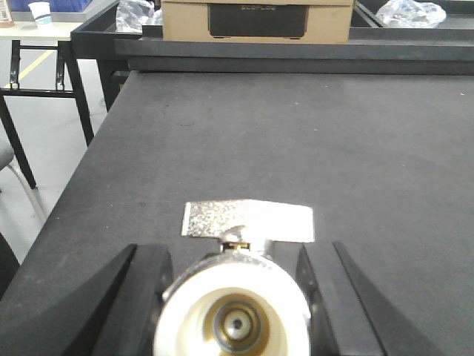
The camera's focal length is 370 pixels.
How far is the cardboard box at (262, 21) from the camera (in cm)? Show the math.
Physical size ~ 47.4 cm
Endpoints: (164, 21), (349, 21)
Apparent size = 349 - 164 = 185 px
Depth = focal length * physical size / apparent size = 370 * 47.4 / 185 = 94.8 cm
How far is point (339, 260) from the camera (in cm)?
9.7
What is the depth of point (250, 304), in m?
0.098
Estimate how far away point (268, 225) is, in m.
0.132
